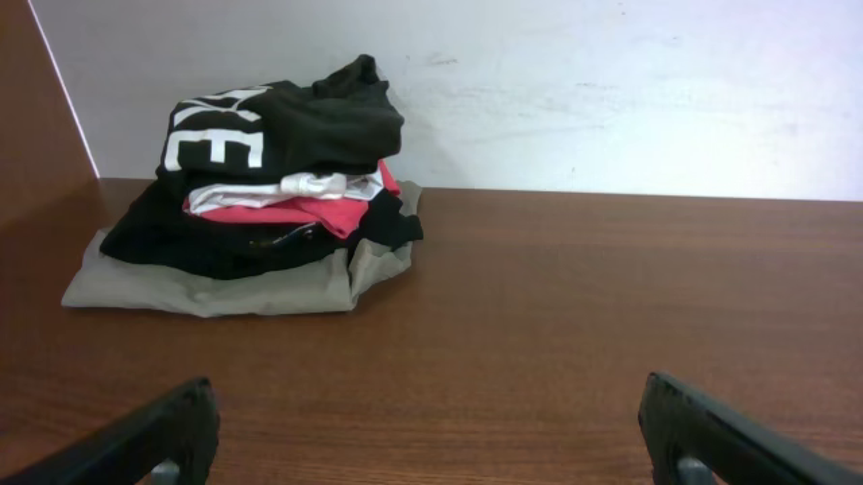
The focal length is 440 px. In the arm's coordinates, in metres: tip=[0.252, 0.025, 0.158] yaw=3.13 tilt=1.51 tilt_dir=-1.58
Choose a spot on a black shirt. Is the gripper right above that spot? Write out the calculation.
Black shirt: pixel (283, 128)
Spot straight below the gripper: below the image
Error right in the image ≈ -0.136 m
Error up in the image ≈ 0.332 m
Image right, in the arm's axes = (cos(yaw), sin(yaw)) = (cos(3.13), sin(3.13)) = (-1.000, 0.012)
Image up, in the arm's axes = (-sin(yaw), cos(yaw)) = (-0.012, -1.000)
Move = error right × image right + error up × image up = -0.136 × (-1.000, 0.012) + 0.332 × (-0.012, -1.000) = (0.132, -0.334) m
Goal = tip + move = (0.252, 0.025) + (0.132, -0.334) = (0.384, -0.309) m
Distance to move = √(0.132² + (-0.334)²) = 0.359 m
Lined up (within 0.02 m)? 0.359 ≥ 0.02, so no
